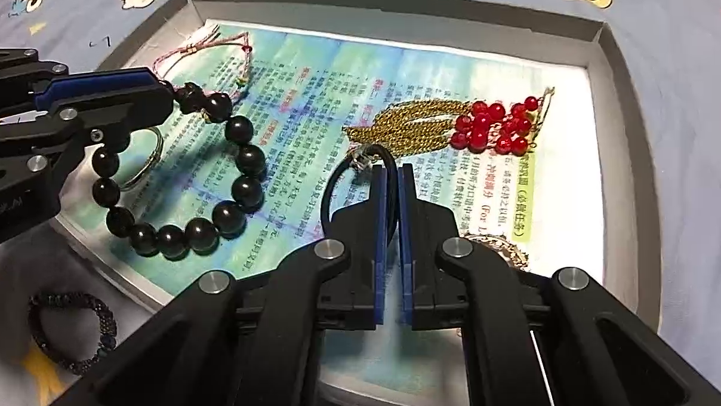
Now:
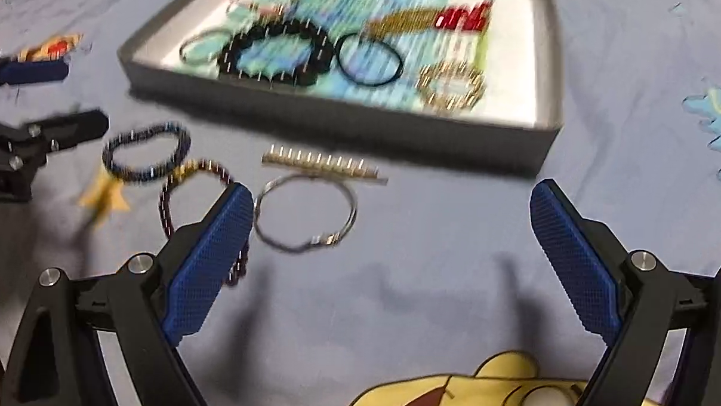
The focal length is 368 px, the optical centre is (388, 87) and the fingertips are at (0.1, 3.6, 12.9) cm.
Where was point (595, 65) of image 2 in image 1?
[676, 205]
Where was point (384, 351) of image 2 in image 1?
out of view
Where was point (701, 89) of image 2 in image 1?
out of view
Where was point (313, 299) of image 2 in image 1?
out of view
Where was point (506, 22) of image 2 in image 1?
[559, 129]
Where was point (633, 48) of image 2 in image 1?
[714, 158]
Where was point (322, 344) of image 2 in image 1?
out of view
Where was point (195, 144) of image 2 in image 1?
[122, 337]
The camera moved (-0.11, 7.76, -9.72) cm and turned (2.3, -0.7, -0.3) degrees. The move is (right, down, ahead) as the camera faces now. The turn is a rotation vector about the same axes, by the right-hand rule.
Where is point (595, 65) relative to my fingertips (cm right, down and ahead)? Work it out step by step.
Same point in image 1: (676, 205)
Lens distortion: too large to triangulate
Depth: about 22.6 cm
Right of the camera: about 14.3 cm
Down from the camera: about -1.6 cm
Offset = (right, down, depth) - fingertips = (14.3, -1.6, 22.6) - (0.1, 3.6, 12.9) = (14.2, -5.2, 9.7) cm
Would the fingertips close on that exact spot? no
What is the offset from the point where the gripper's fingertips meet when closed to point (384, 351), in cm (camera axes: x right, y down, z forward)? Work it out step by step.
Same point in image 1: out of view, so can't triangulate
Depth: about 11.1 cm
Right of the camera: about -0.2 cm
Down from the camera: about 9.8 cm
Offset = (right, down, depth) - fingertips = (-0.2, 9.8, 11.1) - (0.1, 3.6, 12.9) = (-0.3, 6.2, -1.8) cm
Would the fingertips close on that exact spot? no
